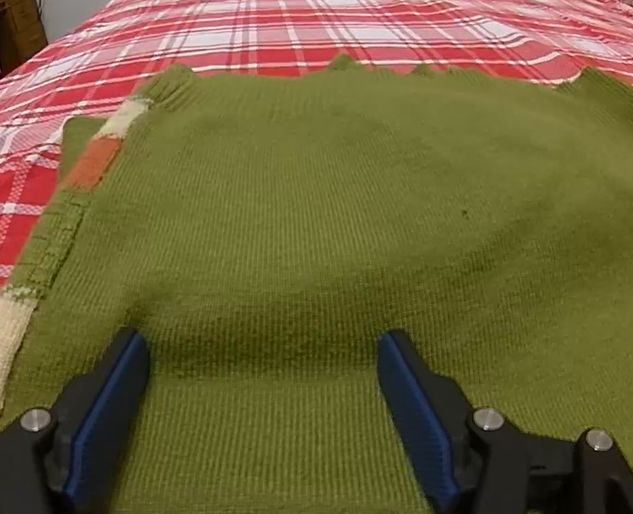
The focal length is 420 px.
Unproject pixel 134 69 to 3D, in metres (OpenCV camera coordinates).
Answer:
(-0.150, -0.158, 0.299)

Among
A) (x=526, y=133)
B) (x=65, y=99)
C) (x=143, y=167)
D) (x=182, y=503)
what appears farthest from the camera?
(x=65, y=99)

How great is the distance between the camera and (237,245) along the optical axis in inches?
5.25

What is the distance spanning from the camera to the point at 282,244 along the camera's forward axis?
13.5 centimetres

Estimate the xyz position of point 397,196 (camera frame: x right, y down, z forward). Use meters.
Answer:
(0.030, -0.022, 0.151)

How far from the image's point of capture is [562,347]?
113 mm

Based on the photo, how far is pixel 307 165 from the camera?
6.59 inches

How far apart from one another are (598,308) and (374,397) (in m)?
0.087

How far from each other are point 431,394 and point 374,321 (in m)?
0.035

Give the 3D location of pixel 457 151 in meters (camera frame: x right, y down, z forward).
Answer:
(0.062, -0.044, 0.169)

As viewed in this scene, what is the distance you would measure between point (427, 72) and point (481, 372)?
23.7 centimetres

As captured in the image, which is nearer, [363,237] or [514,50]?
[363,237]

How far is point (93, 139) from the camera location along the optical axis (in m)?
0.165

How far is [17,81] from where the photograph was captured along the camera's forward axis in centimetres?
32.6

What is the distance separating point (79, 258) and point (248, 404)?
7.2 centimetres

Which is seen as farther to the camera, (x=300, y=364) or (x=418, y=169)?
(x=418, y=169)

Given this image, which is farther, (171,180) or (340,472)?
(171,180)

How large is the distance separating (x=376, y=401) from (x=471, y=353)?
33 mm

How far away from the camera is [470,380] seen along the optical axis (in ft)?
0.360

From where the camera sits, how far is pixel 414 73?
0.274 m

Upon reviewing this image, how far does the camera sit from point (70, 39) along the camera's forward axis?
43.3cm

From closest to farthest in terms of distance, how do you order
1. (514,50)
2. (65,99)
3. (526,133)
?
(526,133), (65,99), (514,50)

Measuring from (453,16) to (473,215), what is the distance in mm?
419
